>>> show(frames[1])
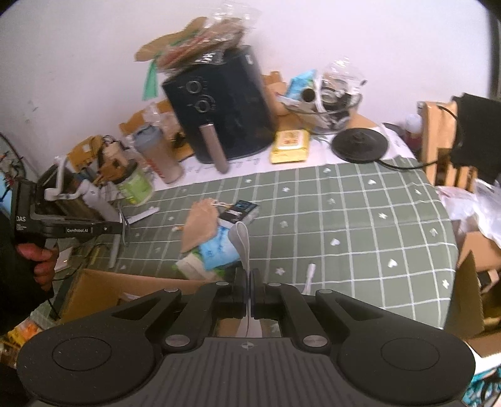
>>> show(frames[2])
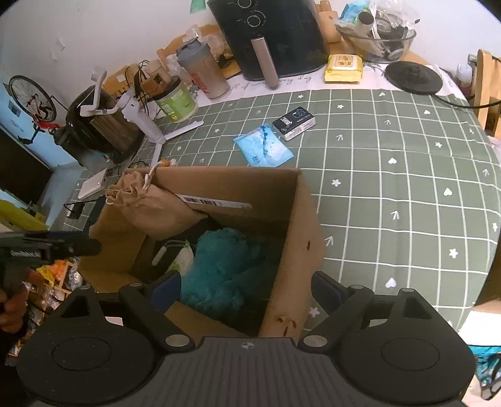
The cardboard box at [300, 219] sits 7 in from the camera.
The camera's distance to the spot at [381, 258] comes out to 11 in.
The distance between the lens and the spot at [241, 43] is 19 in.
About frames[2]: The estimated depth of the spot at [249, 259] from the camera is 10 in.
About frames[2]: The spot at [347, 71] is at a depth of 17 in.
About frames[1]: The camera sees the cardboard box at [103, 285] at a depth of 12 in.
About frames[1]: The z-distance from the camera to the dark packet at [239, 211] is 18 in.
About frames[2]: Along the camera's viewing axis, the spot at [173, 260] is 14 in out.
